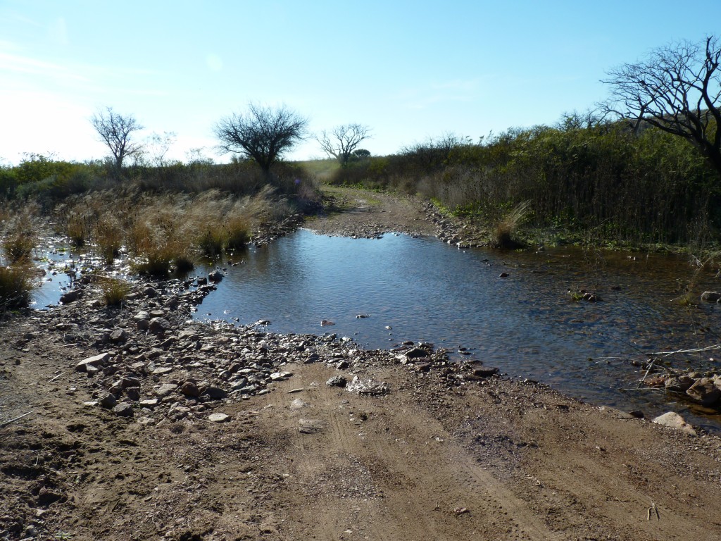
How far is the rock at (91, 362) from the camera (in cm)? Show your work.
Edges: (75, 367), (110, 357)
Physical size ≈ 37.8 cm
Apparent size = sqrt((110 - 75)^2 + (367 - 357)^2) = 36 px
Focal length ≈ 490 px
Distance from the camera = focal length * physical size / apparent size = 490 * 37.8 / 36 = 514.5 cm
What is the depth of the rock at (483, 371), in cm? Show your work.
Edges: (472, 371), (497, 373)
Physical size ≈ 27.4 cm
Apparent size = sqrt((497 - 472)^2 + (373 - 371)^2) = 25 px
Distance from the camera = focal length * physical size / apparent size = 490 * 27.4 / 25 = 537.0 cm
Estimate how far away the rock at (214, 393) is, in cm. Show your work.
Edges: (201, 392), (227, 393)
Physical size ≈ 24.0 cm
Apparent size = sqrt((227 - 201)^2 + (393 - 392)^2) = 26 px
Distance from the camera = focal length * physical size / apparent size = 490 * 24.0 / 26 = 452.3 cm
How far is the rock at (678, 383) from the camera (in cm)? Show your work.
Edges: (664, 382), (695, 382)
Physical size ≈ 30.7 cm
Apparent size = 695 - 664 = 31 px
Distance from the camera = focal length * physical size / apparent size = 490 * 30.7 / 31 = 485.3 cm
